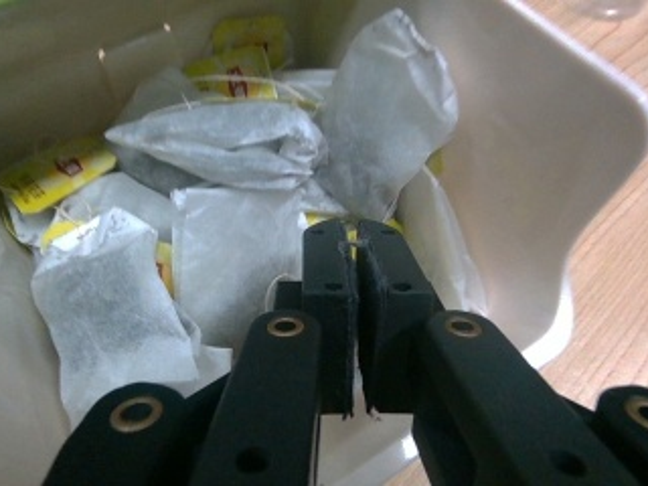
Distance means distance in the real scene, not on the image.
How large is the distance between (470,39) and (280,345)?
3.34 inches

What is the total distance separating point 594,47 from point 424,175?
207 millimetres

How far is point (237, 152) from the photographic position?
112mm

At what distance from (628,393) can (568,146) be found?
0.056 metres

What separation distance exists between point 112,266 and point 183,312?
23 millimetres

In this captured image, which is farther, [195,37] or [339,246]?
[195,37]

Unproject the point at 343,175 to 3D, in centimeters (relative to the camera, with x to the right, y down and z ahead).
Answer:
(0.6, -2.2, 14.0)

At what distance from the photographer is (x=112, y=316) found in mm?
114

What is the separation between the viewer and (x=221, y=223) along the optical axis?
12.1 cm

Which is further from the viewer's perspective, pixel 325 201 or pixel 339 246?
pixel 325 201

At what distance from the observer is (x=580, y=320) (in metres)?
0.180

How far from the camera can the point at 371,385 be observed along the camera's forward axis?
8.3 cm

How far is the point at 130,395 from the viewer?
0.060 meters

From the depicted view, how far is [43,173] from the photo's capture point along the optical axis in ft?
0.437

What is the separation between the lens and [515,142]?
0.109 meters

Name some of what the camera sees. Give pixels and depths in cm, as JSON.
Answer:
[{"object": "flat tea bag", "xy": [227, 252], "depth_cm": 12.4}]

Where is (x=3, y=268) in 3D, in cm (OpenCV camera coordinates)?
(-9.5, 0.7, 12.5)
